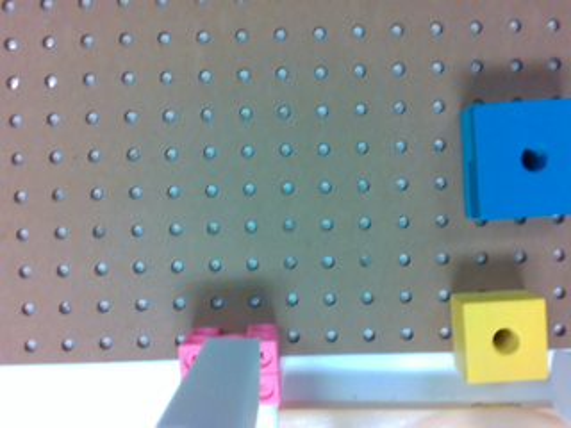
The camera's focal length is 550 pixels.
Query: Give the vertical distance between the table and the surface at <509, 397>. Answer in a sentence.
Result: Its height is 0.0 centimeters.
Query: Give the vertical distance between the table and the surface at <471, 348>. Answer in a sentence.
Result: It's 2.9 centimeters up.
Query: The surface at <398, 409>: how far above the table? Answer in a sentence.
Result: Its height is 1.6 centimeters.
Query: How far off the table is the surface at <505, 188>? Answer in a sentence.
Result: It's 3.0 centimeters up.
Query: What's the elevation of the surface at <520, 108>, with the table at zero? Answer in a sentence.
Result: It's 2.9 centimeters up.
